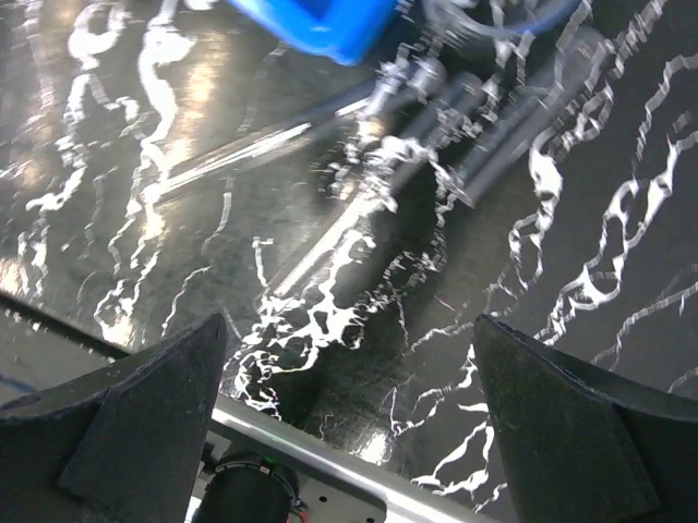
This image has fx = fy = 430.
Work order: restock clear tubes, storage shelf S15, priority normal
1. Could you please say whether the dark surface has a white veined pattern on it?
Yes, it does.
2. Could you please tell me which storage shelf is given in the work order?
The storage shelf given is S15.
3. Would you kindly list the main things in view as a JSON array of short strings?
["blue plastic container", "long thin shiny rods or tubes", "clear item with a blue rim", "black surface with white marbled veins", "two dark gripper fingers", "metal edge"]
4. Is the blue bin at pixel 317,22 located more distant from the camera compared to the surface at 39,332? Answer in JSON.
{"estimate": false}
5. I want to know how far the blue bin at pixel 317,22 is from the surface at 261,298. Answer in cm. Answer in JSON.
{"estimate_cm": 17.5}
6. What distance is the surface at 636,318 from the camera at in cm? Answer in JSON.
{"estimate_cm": 25.9}
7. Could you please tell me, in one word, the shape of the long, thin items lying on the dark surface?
Cylindrical
